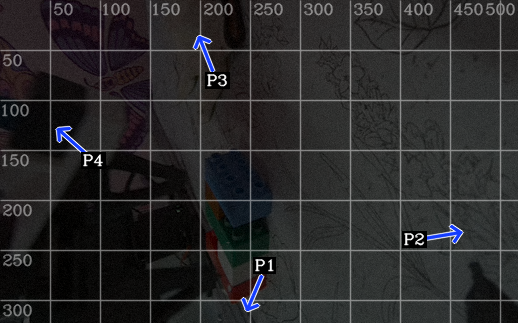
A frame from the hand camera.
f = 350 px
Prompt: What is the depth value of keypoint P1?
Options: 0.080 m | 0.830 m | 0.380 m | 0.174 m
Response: 0.380 m

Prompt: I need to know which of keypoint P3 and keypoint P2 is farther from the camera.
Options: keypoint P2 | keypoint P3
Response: keypoint P3

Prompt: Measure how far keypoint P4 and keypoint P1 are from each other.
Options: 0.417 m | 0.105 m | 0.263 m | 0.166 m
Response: 0.263 m

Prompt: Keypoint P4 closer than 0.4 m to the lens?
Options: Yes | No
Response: Yes

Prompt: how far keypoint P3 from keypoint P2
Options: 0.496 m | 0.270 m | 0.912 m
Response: 0.270 m

